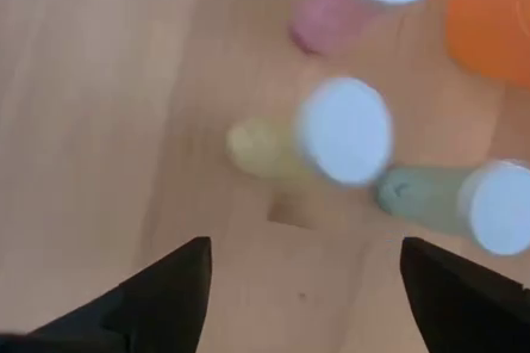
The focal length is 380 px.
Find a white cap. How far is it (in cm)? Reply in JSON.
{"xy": [503, 194], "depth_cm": 10.8}
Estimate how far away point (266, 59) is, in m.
0.143
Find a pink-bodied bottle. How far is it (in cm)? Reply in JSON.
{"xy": [341, 6], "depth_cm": 10.8}
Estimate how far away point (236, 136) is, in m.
0.142
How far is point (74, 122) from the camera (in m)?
0.130
